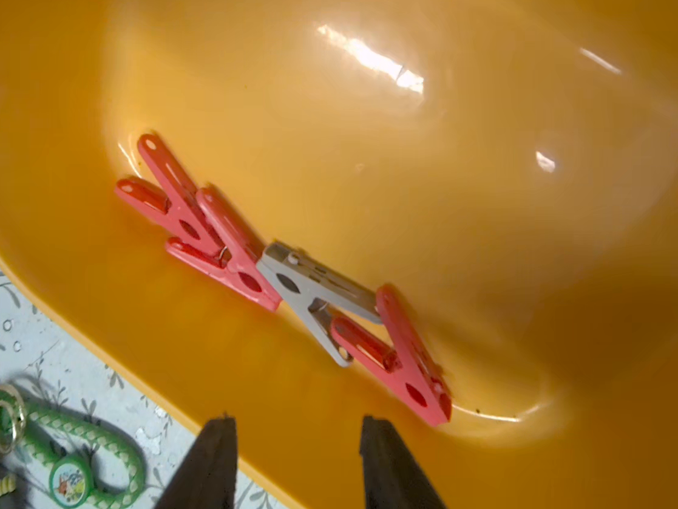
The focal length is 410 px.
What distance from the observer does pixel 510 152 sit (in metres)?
0.136

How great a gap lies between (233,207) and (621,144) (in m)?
0.135

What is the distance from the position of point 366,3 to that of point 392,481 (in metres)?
0.124

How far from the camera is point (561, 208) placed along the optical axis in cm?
13.9

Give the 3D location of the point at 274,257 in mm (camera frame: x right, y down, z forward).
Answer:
(-27, 1, 166)

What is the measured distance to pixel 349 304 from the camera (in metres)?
0.164

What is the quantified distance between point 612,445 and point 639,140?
3.57 inches

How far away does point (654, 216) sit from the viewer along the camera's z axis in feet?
0.440

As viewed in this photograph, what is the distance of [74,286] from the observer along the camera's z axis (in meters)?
0.148

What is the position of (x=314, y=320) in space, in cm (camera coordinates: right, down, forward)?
(-1.1, 2.4, 17.0)

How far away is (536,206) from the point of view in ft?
0.461

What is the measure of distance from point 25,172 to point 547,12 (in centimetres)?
18.3

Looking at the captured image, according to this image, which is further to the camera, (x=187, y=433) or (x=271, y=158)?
(x=187, y=433)

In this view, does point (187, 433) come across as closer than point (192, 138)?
No

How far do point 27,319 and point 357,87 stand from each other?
20.2 cm

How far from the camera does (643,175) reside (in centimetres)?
13.1

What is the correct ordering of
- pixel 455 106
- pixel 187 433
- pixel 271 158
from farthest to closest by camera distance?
pixel 187 433, pixel 271 158, pixel 455 106

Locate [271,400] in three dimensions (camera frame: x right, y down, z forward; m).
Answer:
(-0.027, 0.050, 0.157)

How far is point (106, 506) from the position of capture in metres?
0.198

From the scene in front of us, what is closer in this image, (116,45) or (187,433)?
(116,45)

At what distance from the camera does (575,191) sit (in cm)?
13.6

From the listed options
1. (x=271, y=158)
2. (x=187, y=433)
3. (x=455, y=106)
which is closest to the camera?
(x=455, y=106)

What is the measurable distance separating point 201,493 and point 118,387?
15.3 cm
